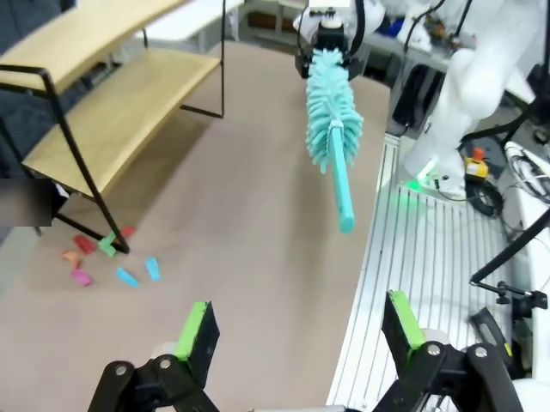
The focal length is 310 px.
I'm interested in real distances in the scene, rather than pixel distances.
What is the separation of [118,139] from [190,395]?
457 mm

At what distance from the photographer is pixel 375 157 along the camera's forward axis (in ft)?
2.364

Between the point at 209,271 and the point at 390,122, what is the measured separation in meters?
1.976

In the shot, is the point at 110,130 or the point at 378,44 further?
the point at 378,44

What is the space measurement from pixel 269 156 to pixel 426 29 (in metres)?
1.828

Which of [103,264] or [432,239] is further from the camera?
[432,239]

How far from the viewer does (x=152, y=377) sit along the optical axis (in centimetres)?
9.0

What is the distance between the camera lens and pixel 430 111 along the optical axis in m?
2.019

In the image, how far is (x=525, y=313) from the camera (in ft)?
1.978

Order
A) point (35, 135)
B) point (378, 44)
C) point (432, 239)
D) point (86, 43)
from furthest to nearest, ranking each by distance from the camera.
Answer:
point (378, 44) > point (432, 239) > point (35, 135) > point (86, 43)

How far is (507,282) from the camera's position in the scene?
2.362ft

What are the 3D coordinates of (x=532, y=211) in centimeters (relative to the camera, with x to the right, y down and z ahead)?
(80.3, 0.1, 75.3)

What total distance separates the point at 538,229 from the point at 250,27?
3151mm

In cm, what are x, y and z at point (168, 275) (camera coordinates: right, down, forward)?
(-18.4, 10.8, 49.4)

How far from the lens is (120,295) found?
461mm

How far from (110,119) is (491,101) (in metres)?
0.802

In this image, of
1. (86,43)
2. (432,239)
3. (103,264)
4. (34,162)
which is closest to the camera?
(86,43)

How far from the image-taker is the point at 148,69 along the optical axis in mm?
561

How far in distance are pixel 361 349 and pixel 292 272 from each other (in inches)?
9.82

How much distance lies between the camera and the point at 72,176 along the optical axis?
0.391 meters

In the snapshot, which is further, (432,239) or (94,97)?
(432,239)

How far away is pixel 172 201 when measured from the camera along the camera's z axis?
0.579 meters

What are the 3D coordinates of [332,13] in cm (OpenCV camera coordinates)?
(10.7, -39.0, 52.3)
